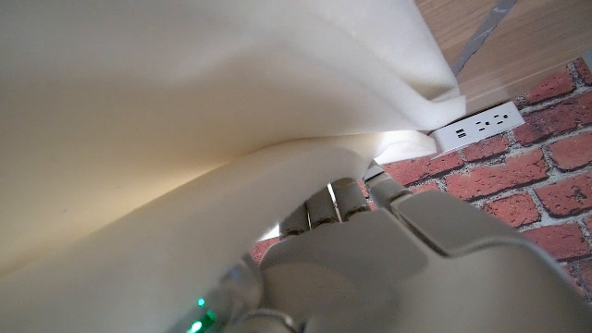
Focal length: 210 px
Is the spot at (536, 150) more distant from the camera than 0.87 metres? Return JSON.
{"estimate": false}
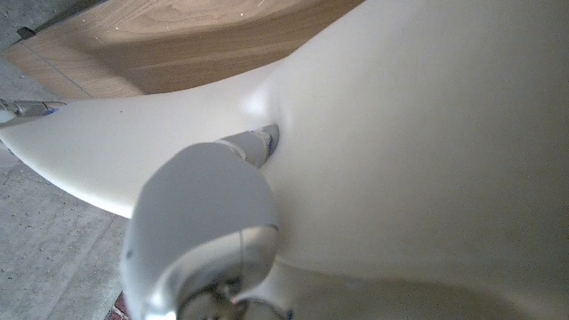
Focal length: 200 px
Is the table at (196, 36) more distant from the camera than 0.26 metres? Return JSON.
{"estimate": true}
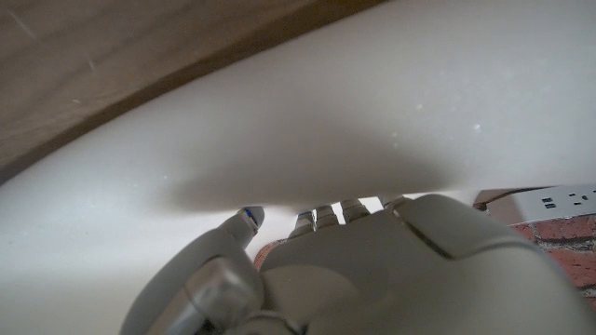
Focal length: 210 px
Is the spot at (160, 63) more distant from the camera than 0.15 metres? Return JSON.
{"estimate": false}
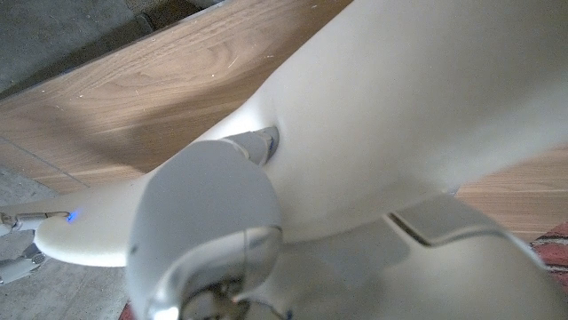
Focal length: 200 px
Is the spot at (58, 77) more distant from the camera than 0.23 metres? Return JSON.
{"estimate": true}
